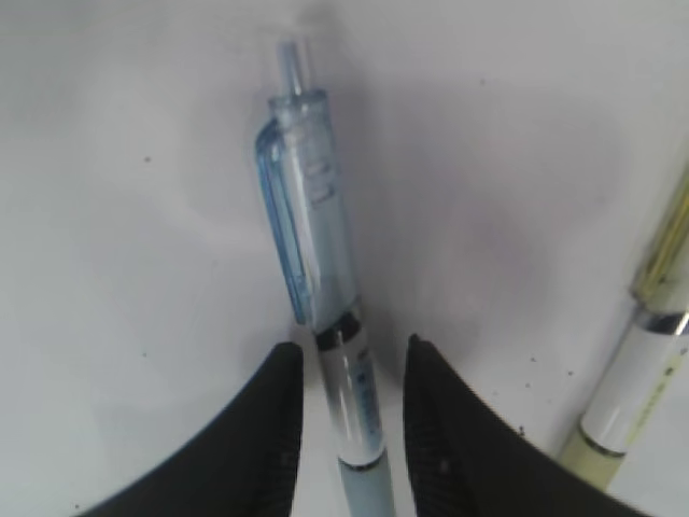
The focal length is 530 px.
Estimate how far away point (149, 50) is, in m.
0.097
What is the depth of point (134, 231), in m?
0.110
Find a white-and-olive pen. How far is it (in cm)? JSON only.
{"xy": [646, 357], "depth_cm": 11.6}
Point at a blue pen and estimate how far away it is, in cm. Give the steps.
Pixel: (324, 324)
Opposite edges: (287, 288), (354, 276)
Span in the image = sqrt((354 - 287)^2 + (288 - 276)^2) = 68 px
Real span ≈ 1.4 cm
Distance = focal length * real span / span in the image = 530 * 1.4 / 68 = 10.9 cm
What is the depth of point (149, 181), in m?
0.106
